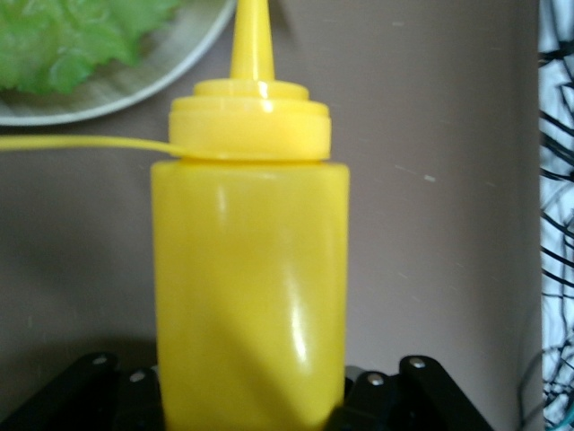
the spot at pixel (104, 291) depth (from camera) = 19.3 centimeters
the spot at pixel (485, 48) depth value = 27.8 centimeters
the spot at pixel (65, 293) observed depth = 18.3 centimeters
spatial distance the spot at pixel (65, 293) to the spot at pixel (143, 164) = 8.0 centimeters
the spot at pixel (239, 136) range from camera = 7.8 centimeters
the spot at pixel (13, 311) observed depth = 17.4 centimeters
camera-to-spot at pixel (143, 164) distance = 18.5 centimeters
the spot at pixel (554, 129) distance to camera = 35.8 centimeters
